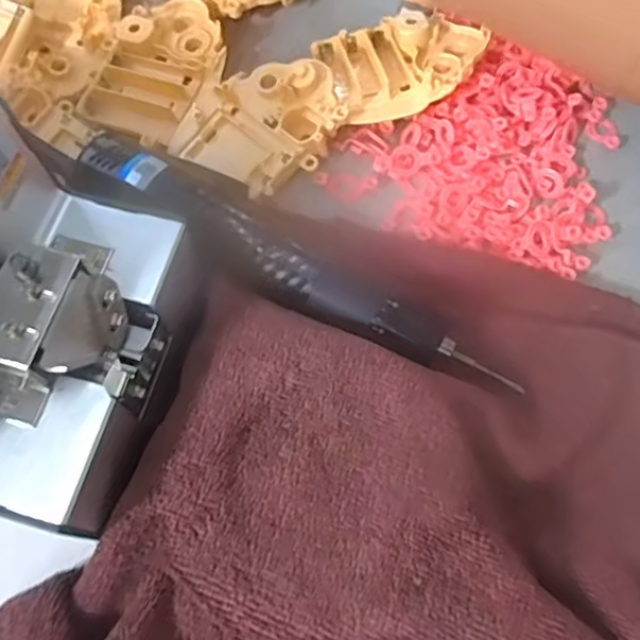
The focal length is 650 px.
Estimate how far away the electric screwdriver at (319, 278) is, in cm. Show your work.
Edge pixels: (88, 141), (517, 392)
Actual size across the view: about 23.9 cm
Apparent size = sqrt((517 - 88)^2 + (392 - 141)^2) = 497 px
Depth = focal length * actual size / apparent size = 650 * 23.9 / 497 = 31.3 cm
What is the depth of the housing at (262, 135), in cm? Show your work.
Edge pixels: (183, 159), (324, 62)
Actual size across the view: about 9.3 cm
Apparent size = sqrt((324 - 183)^2 + (159 - 62)^2) = 171 px
Depth = focal length * actual size / apparent size = 650 * 9.3 / 171 = 35.4 cm
